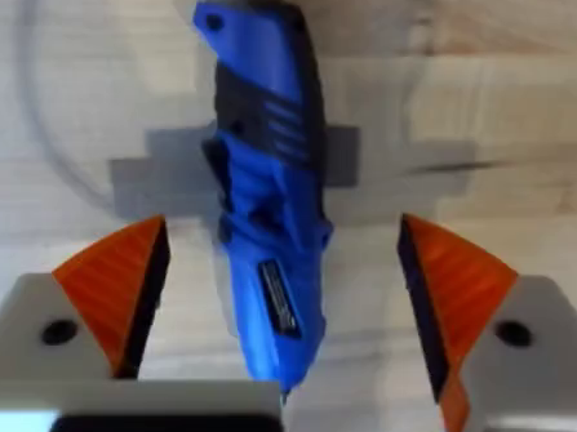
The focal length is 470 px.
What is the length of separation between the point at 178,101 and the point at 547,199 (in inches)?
8.54

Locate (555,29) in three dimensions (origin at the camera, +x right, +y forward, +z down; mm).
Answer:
(130, 233, -92)

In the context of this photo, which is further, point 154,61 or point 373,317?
point 373,317

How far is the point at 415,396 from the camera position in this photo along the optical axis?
34.6 cm

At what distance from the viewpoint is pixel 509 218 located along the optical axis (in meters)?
0.28

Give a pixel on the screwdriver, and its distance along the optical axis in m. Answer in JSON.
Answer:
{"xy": [266, 230], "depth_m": 0.213}

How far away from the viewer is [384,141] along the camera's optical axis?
0.809 ft

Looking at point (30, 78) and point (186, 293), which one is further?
point (186, 293)

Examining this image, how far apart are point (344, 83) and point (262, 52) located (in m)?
0.06

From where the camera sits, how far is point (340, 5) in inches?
8.34

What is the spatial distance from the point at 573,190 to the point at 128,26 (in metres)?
0.26

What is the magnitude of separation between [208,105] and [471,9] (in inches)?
5.18

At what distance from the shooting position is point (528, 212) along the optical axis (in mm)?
283

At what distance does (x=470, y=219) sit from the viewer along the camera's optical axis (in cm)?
27.9

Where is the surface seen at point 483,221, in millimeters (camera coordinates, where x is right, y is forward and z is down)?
(114, 281, 3)

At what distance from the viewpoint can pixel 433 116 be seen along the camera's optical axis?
0.24 m

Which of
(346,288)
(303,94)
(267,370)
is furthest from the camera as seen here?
(346,288)

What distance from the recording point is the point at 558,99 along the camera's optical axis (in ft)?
0.82
